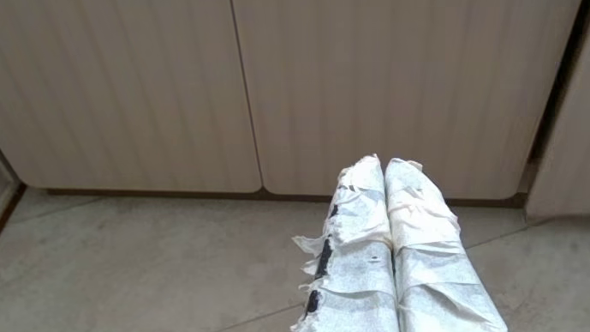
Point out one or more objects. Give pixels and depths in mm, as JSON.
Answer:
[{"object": "grey floor tiles", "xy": [131, 309], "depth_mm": 872}]

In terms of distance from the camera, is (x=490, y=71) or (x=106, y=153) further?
(x=106, y=153)

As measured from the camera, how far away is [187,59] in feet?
2.563

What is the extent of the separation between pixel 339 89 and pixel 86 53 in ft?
1.135

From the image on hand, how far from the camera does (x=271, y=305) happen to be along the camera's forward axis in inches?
33.87

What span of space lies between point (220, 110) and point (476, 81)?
0.365 meters

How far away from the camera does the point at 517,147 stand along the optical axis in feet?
2.726

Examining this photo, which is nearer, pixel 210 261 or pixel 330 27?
pixel 330 27

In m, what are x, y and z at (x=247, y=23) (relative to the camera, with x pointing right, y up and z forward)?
(-0.059, 0.177, 0.729)

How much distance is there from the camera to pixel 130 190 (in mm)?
1056

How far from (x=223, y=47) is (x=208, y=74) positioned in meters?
0.051

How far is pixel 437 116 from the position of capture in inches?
31.67

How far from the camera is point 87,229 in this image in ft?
3.286

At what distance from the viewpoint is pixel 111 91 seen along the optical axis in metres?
0.834

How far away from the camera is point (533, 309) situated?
0.819 metres

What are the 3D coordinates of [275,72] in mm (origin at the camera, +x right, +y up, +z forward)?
(-25, 125, 779)

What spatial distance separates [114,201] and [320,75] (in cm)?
49.1
